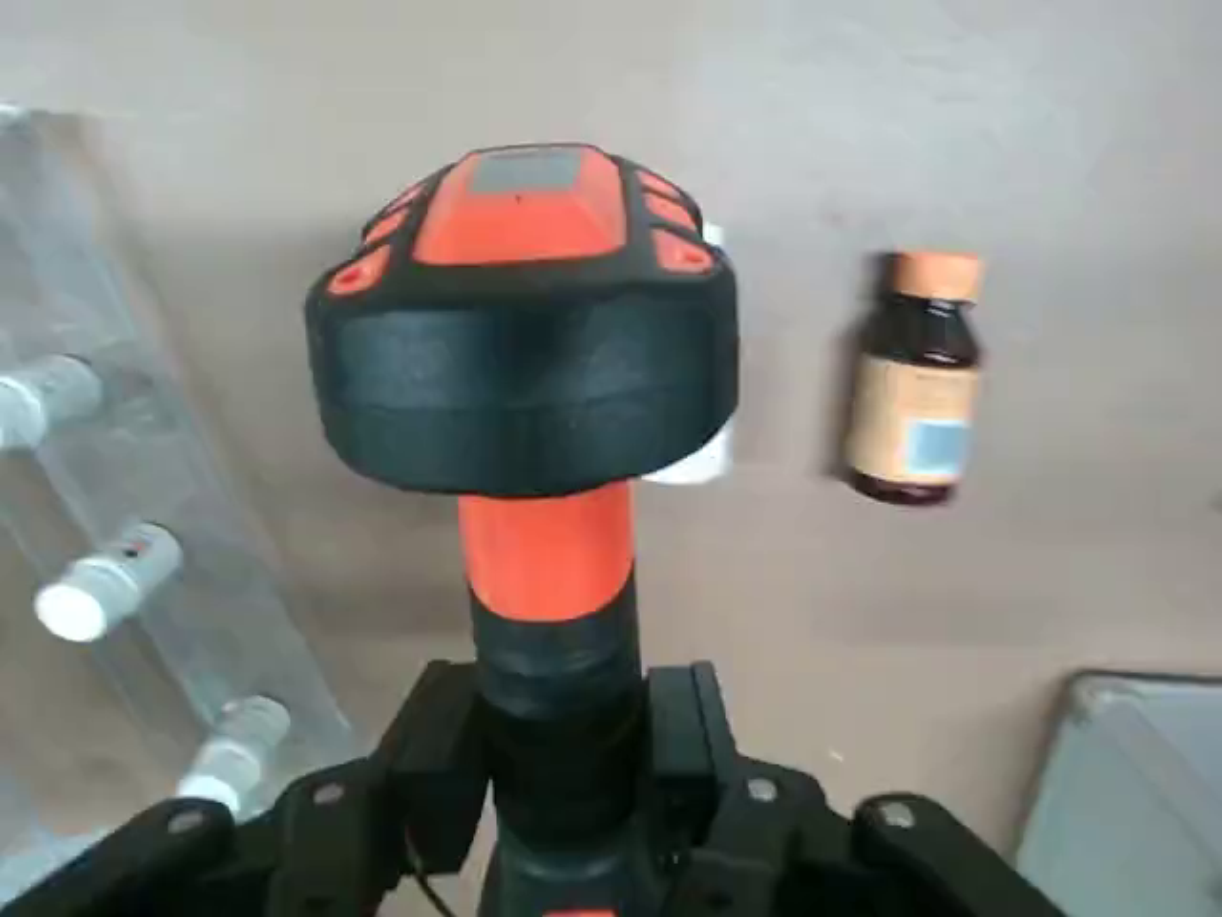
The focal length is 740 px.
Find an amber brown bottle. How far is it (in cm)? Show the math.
Location: (919, 373)
Edge pixels: (898, 504), (935, 252)
Size in the image = sqrt((935 - 898)**2 + (504 - 252)**2) = 255 px
Actual size ~ 9.8 cm
Distance = focal length * actual size / size in the image = 740 * 9.8 / 255 = 28.4 cm
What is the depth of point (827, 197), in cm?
29.5
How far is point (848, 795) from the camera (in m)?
0.41
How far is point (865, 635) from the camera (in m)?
0.37
